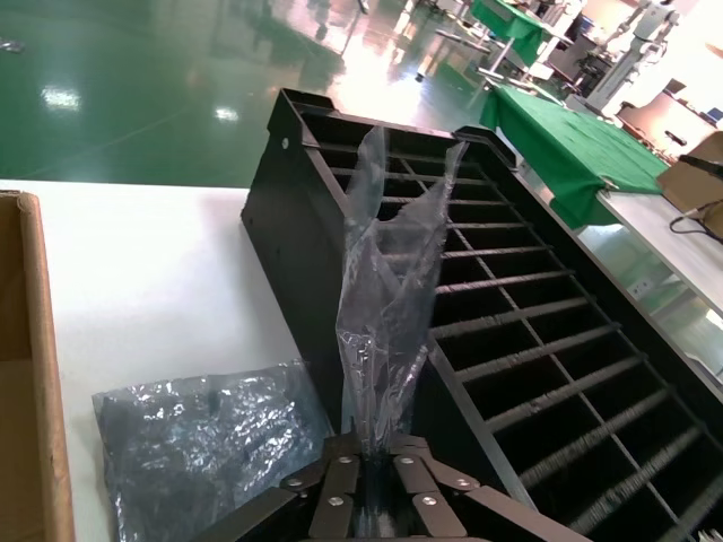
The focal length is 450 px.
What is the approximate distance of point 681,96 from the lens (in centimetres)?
491.1

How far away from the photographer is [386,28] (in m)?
4.678

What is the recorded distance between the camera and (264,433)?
0.346m

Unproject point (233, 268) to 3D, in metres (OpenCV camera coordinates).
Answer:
(-0.131, -0.001, 0.464)

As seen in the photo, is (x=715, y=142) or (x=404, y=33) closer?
(x=715, y=142)

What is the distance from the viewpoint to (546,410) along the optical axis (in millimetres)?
340

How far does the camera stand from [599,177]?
1380 mm

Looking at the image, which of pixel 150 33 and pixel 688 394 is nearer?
pixel 688 394

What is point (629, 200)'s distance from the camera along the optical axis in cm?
144.9

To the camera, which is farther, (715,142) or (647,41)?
(647,41)

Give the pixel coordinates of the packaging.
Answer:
(389, 272)

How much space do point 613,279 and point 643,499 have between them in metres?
0.240

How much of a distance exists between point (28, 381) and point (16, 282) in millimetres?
86

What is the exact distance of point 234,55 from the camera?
2.828 meters

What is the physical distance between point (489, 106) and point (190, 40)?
2.039 meters

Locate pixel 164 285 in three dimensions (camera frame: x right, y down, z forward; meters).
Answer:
(-0.182, 0.015, 0.414)

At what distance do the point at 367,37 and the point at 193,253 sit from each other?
4398 millimetres

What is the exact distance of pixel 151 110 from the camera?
2.067 metres
